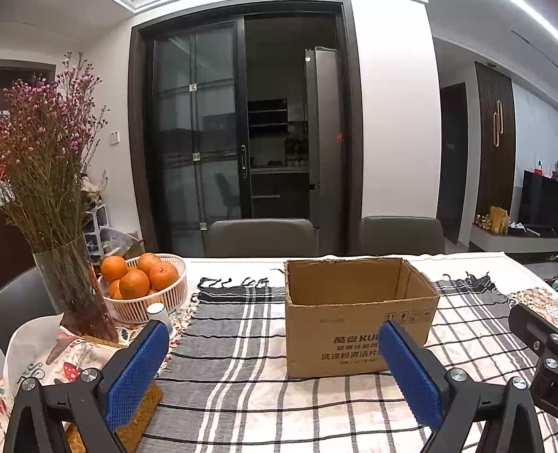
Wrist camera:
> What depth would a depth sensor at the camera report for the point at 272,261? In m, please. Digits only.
0.81
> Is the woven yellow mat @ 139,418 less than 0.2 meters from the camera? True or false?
False.
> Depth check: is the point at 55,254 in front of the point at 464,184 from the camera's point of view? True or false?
True.
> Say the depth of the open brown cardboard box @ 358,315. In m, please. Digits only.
0.32
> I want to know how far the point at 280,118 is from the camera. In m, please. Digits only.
3.39
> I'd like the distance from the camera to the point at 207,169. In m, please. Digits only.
1.68
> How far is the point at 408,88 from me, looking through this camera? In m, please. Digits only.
1.34
